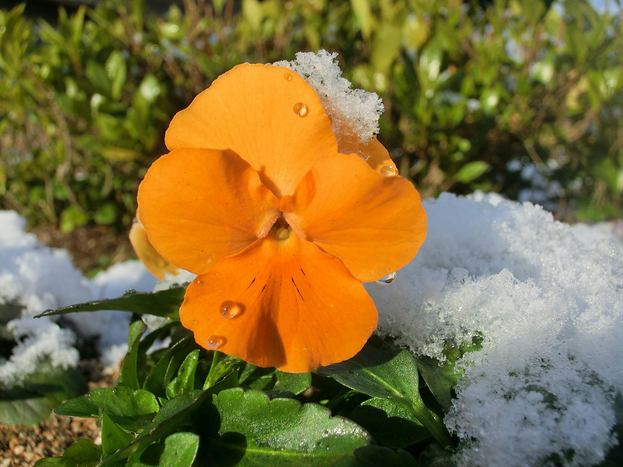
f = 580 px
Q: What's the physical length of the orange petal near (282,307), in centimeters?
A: 3.0 centimeters.
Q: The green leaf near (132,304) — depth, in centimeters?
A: 11.6 centimeters.
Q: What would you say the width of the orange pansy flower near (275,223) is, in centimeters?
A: 4.8 centimeters.
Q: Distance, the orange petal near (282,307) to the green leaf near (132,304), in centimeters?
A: 3.9 centimeters.
